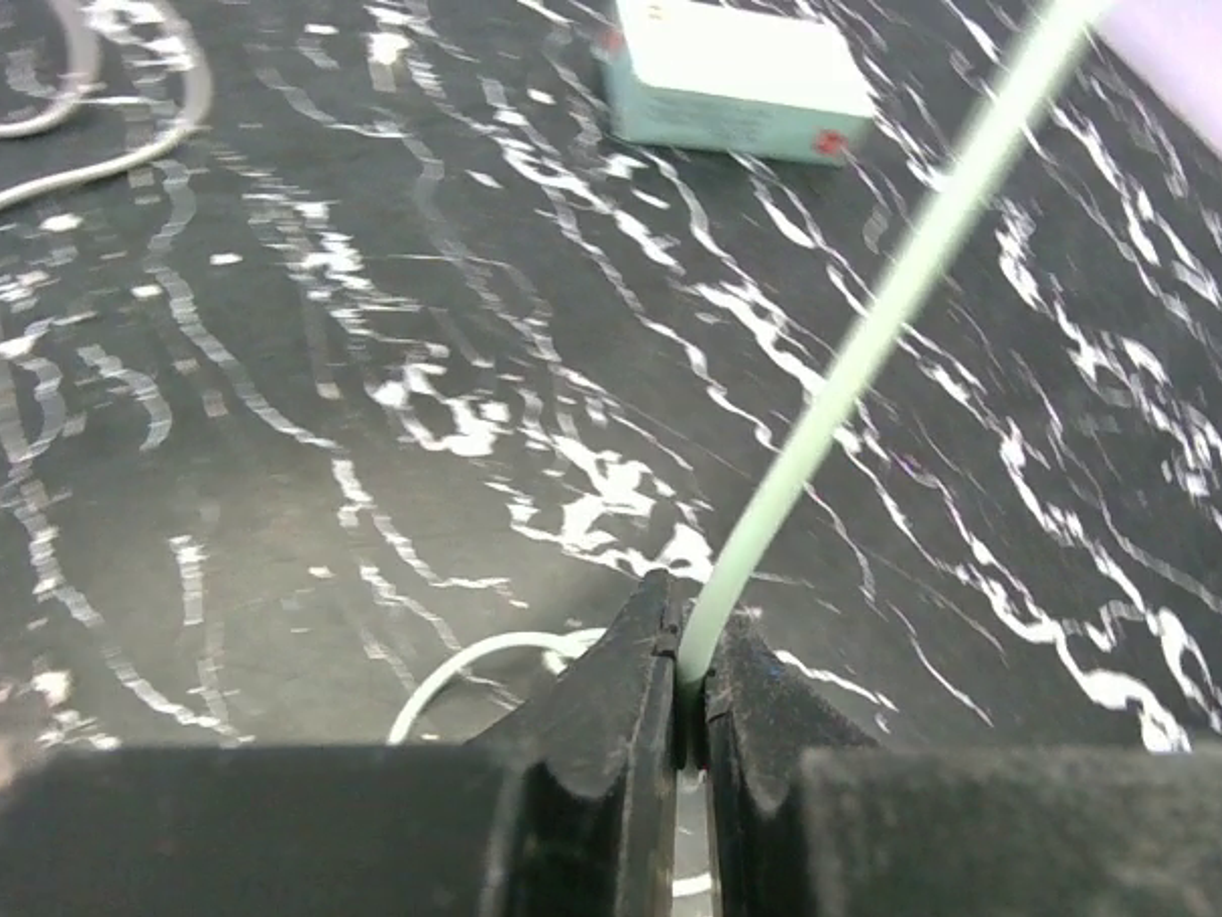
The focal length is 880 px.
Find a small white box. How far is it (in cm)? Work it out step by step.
Position in the image: (740, 81)
Endpoints: (604, 65), (871, 95)
Size in pixels = √((871 − 604)² + (95 − 65)²) = 269 px
Actual size ≈ 12.3 cm
Distance = focal length × actual size ÷ size in pixels = 880 × 12.3 ÷ 269 = 40.2 cm
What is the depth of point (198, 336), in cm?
27.9
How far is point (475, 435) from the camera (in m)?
0.296
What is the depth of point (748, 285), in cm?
36.9
